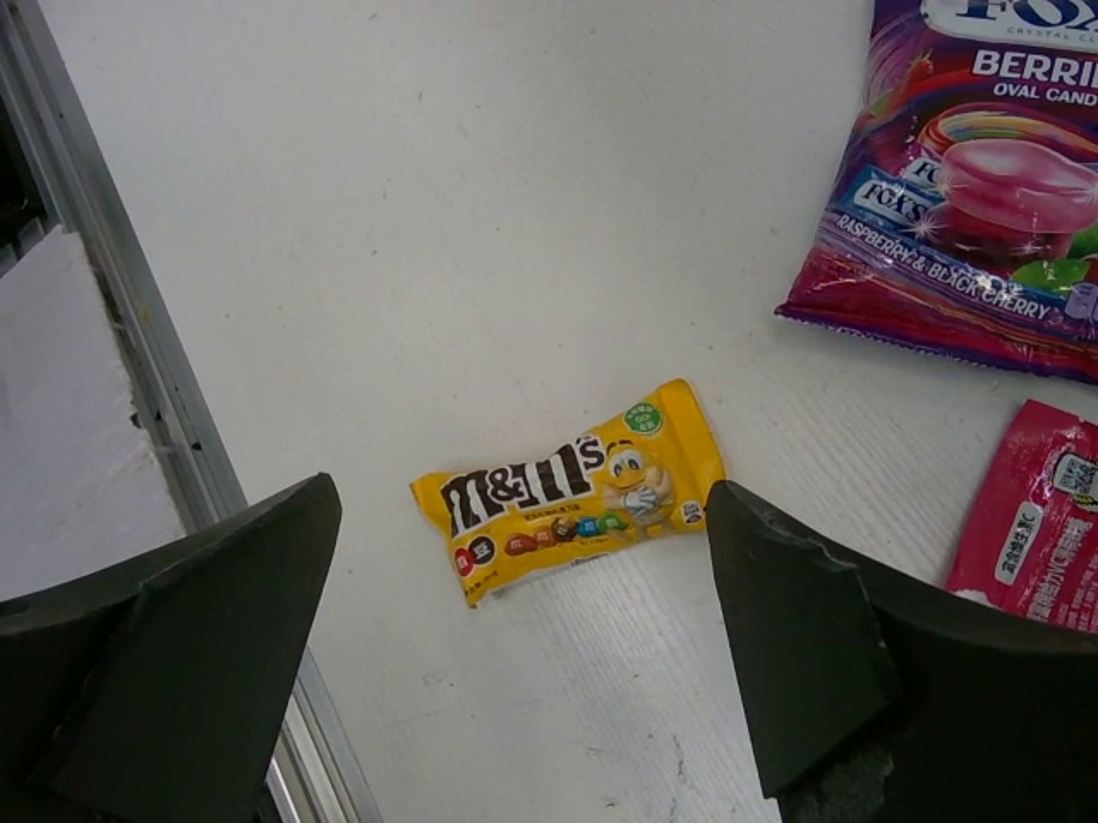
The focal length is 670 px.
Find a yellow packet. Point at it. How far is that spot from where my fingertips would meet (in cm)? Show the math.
Where the fingertips would meet: pixel (521, 496), depth ≈ 14.9 cm
Yellow packet: pixel (635, 479), depth ≈ 27.3 cm
Ahead = object depth - fingertip depth = 27.3 - 14.9 = 12.4 cm
Right of the fingertips ≈ 4.1 cm
Down from the fingertips ≈ 0.7 cm
Total distance = √(ahead² + right² + down²) = √(12.4² + 4.1² + 0.7²) = 13.1 cm
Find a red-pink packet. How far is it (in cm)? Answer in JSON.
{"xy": [1026, 556], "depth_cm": 24.2}
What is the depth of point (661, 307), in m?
0.30
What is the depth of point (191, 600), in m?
0.09
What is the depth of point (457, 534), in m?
0.29
